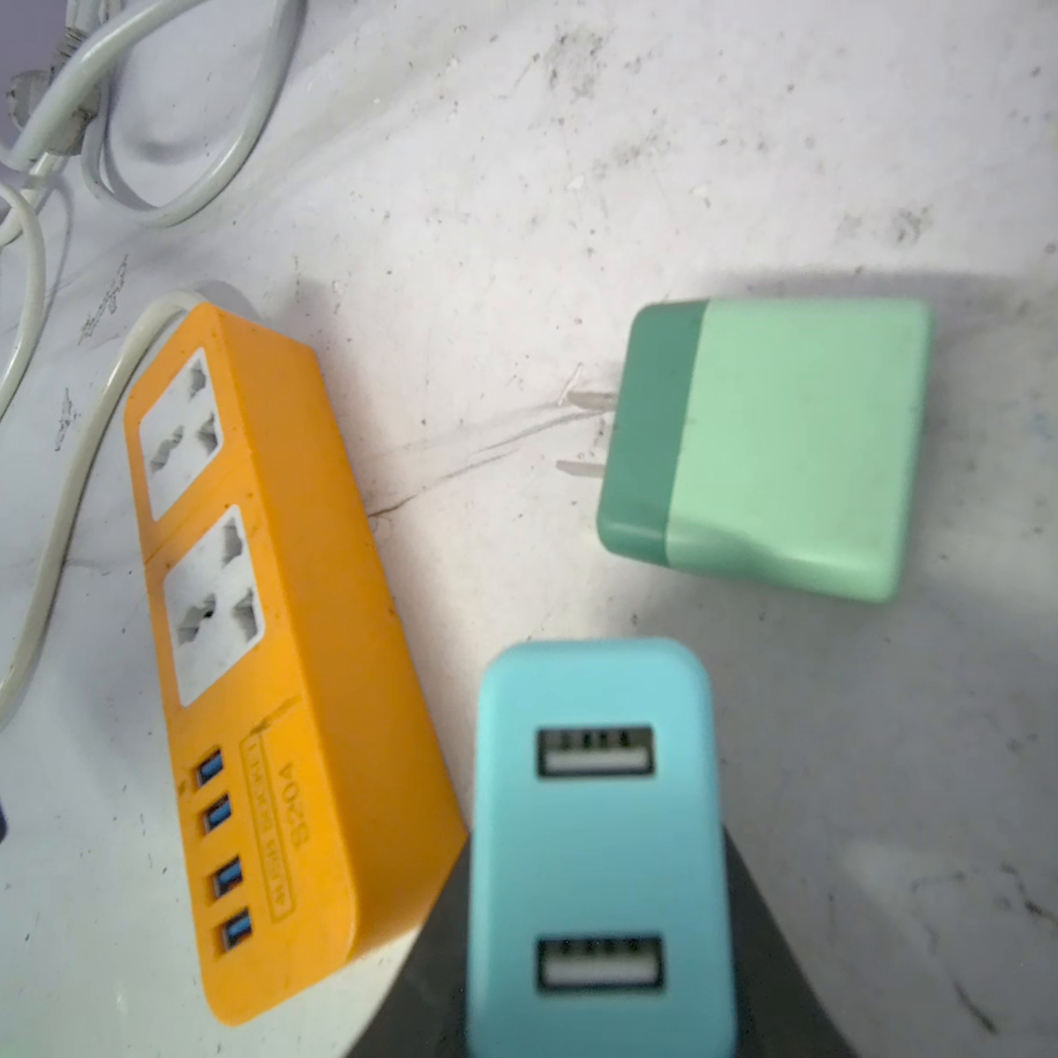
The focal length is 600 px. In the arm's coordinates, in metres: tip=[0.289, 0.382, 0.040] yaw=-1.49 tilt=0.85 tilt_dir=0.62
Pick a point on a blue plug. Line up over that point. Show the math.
Blue plug: pixel (599, 920)
Spot straight below the gripper: (643, 820)
Offset right in the picture ≈ 0.021 m (measured parallel to the ground, though from here the point appears left of the landing spot)
Offset up in the picture ≈ 0.004 m
Picture right, in the arm's axes = (cos(yaw), sin(yaw)) = (cos(-1.49), sin(-1.49)) = (0.081, -0.997)
Picture up, in the arm's axes = (-sin(yaw), cos(yaw)) = (0.997, 0.081)
Move = offset right × picture right + offset up × picture up = 0.021 × (0.081, -0.997) + 0.004 × (0.997, 0.081) = (0.006, -0.021) m
New position = tip + move = (0.289, 0.382) + (0.006, -0.021) = (0.295, 0.361) m
Distance to move = √(0.006² + (-0.021)²) = 0.022 m
Already lined up (within 0.02 m)? 0.022 ≥ 0.02, so no
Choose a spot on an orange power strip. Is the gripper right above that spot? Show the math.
Orange power strip: pixel (323, 828)
Spot straight below the gripper: (643, 820)
Offset right in the picture ≈ -0.052 m
Offset up in the picture ≈ -0.001 m
Picture right, in the arm's axes = (cos(yaw), sin(yaw)) = (cos(-1.49), sin(-1.49)) = (0.081, -0.997)
Picture up, in the arm's axes = (-sin(yaw), cos(yaw)) = (0.997, 0.081)
Move = offset right × picture right + offset up × picture up = -0.052 × (0.081, -0.997) + (-0.001) × (0.997, 0.081) = (-0.005, 0.052) m
New position = tip + move = (0.289, 0.382) + (-0.005, 0.052) = (0.284, 0.434) m
Distance to move = √((-0.005)² + 0.052²) = 0.052 m
Lined up (within 0.02 m)? 0.052 ≥ 0.02, so no
